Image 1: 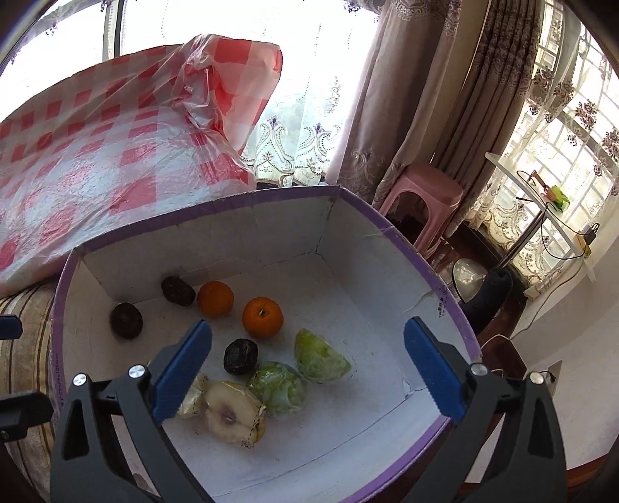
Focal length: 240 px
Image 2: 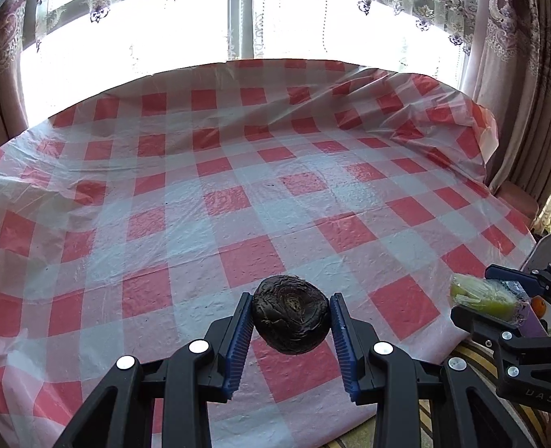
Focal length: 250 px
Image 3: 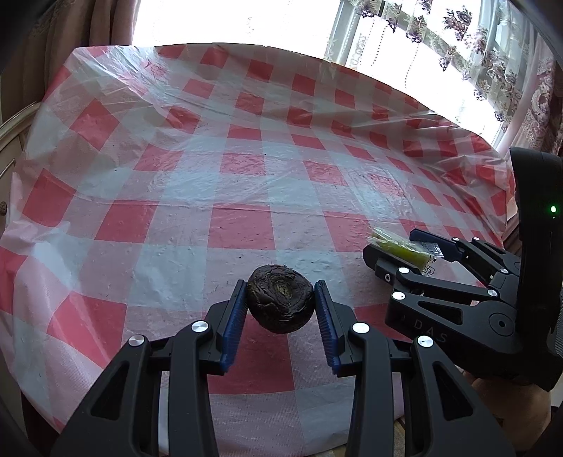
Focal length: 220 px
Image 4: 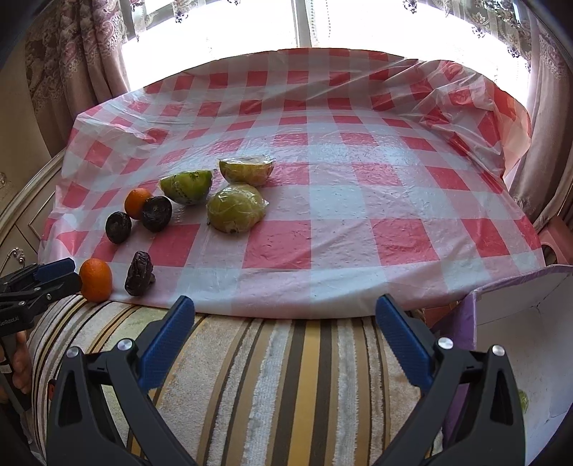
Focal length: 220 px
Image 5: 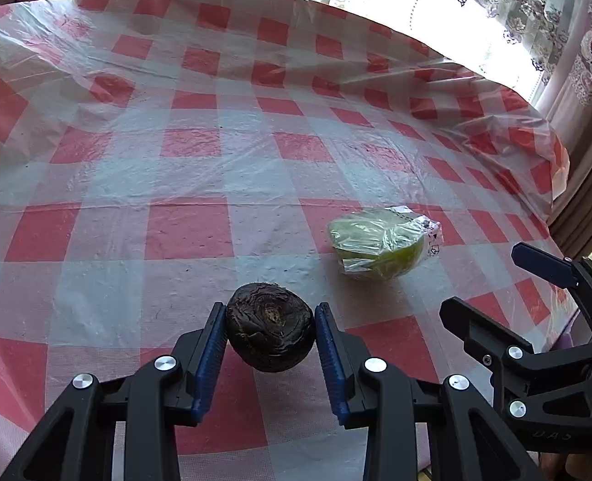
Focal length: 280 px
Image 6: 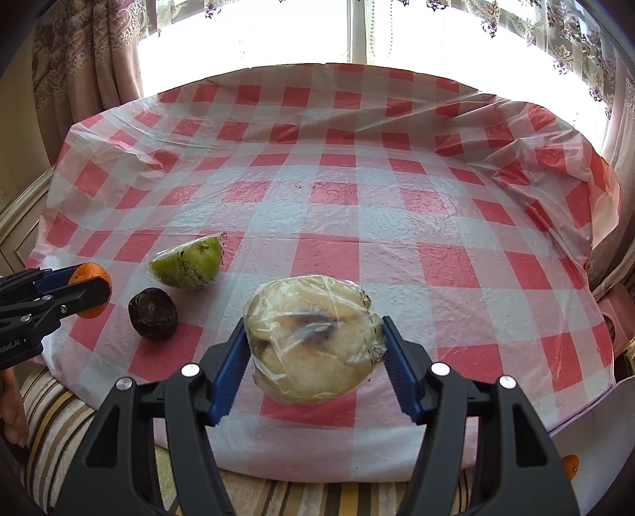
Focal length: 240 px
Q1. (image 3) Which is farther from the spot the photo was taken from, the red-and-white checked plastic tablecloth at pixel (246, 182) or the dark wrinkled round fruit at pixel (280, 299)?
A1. The red-and-white checked plastic tablecloth

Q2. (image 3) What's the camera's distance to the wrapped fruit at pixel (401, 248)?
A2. About 146 mm

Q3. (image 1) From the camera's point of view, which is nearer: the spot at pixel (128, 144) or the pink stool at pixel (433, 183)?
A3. The spot at pixel (128, 144)

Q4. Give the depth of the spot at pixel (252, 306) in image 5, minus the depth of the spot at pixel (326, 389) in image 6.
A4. 26 mm

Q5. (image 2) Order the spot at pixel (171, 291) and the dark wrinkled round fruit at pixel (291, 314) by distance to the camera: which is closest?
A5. The dark wrinkled round fruit at pixel (291, 314)

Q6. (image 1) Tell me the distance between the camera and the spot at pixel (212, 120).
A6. About 292 mm

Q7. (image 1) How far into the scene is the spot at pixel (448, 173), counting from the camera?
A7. About 1162 mm

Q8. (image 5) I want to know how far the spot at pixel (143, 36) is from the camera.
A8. About 304 mm

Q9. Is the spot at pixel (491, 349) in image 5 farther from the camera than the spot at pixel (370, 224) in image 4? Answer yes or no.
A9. No

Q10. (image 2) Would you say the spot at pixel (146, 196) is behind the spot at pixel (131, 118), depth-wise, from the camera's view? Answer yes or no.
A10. No

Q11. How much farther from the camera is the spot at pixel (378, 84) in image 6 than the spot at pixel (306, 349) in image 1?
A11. 220 mm

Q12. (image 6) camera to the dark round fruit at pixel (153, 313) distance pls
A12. About 150 mm

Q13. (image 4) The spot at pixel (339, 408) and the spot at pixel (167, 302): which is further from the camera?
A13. The spot at pixel (167, 302)

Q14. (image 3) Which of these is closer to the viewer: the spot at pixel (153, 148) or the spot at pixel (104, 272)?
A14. The spot at pixel (104, 272)

